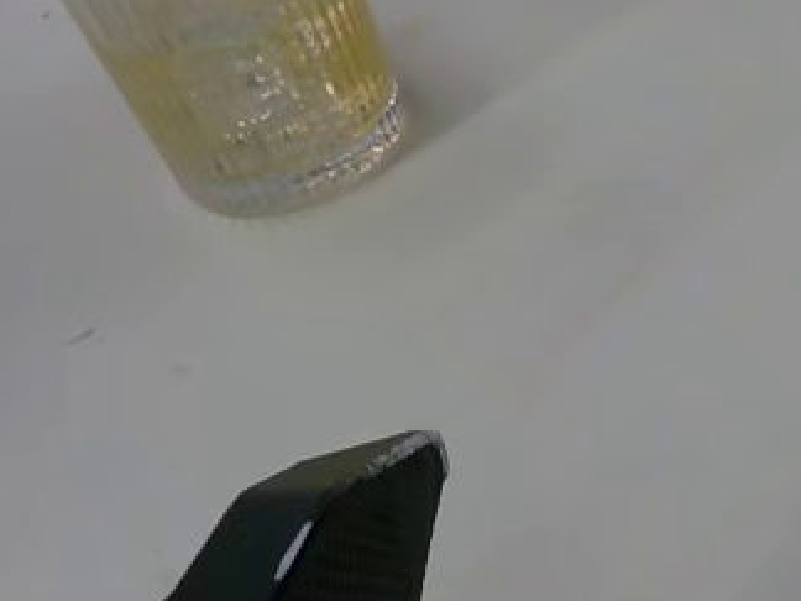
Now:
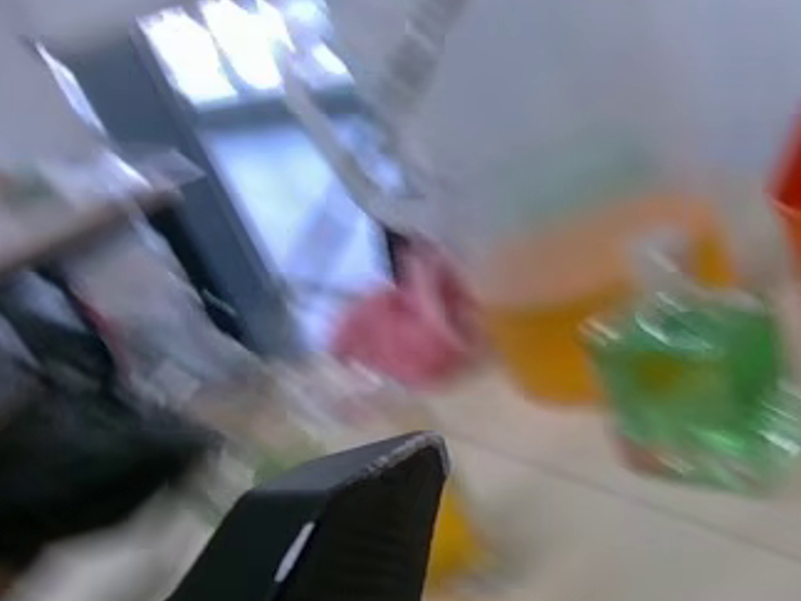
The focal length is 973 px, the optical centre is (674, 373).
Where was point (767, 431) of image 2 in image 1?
out of view
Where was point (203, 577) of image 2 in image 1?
on the gripper
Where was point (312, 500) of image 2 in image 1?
on the gripper
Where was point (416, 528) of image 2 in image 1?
on the gripper
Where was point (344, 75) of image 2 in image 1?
out of view
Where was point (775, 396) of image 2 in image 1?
out of view
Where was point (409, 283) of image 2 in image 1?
out of view
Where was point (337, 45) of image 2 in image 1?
out of view
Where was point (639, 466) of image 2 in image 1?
out of view
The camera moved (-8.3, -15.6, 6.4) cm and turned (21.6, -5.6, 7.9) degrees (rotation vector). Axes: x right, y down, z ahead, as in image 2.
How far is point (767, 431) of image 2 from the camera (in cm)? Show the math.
In image 1: out of view, so can't triangulate
Depth ≈ 49.2 cm
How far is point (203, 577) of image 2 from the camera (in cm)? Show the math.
In image 1: it moves with the camera, so can't triangulate
Depth ≈ 6.5 cm
